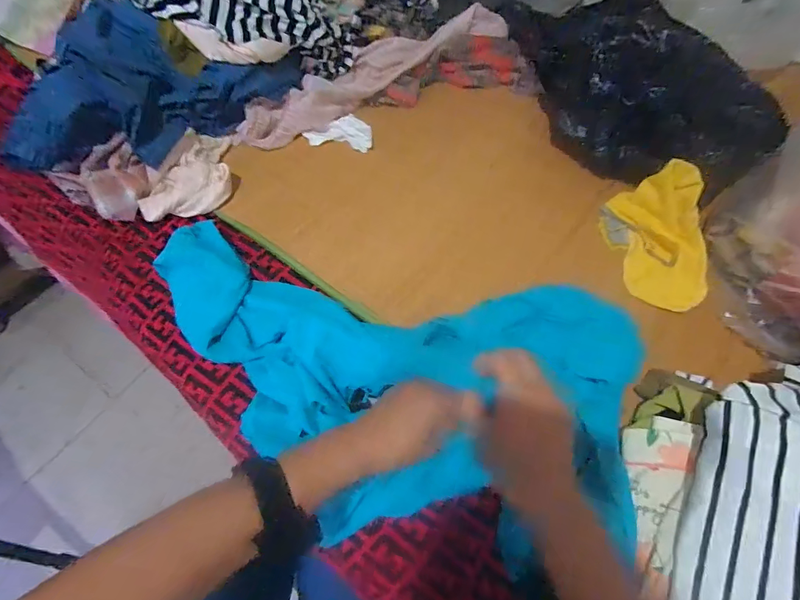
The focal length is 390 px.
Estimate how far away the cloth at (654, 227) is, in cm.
50.3
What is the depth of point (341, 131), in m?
0.639
